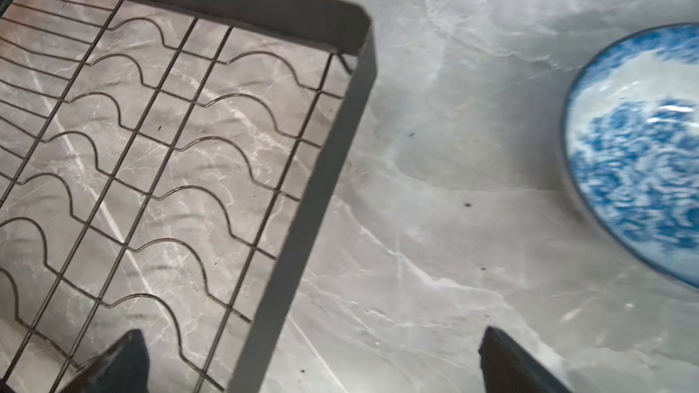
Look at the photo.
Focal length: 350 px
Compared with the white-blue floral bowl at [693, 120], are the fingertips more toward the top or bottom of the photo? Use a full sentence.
The fingertips are nearer the bottom of the photo than the white-blue floral bowl at [693, 120].
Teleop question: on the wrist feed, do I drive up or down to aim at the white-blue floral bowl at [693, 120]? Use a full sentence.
To line up on the white-blue floral bowl at [693, 120], the camera view shows the gripper should go up.
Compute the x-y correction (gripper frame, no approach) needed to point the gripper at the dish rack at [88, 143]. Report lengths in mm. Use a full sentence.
To line the gripper up with the dish rack at [88, 143] in its own frame, it should move 191 millimetres to the left and 45 millimetres down.
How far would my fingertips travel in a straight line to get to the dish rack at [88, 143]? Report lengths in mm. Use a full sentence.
From the fingertips, the distance to the dish rack at [88, 143] comes to 290 millimetres.
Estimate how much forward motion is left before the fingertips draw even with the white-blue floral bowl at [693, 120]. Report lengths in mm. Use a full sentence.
The along-axis distance from the fingertips to the white-blue floral bowl at [693, 120] works out to 111 millimetres.
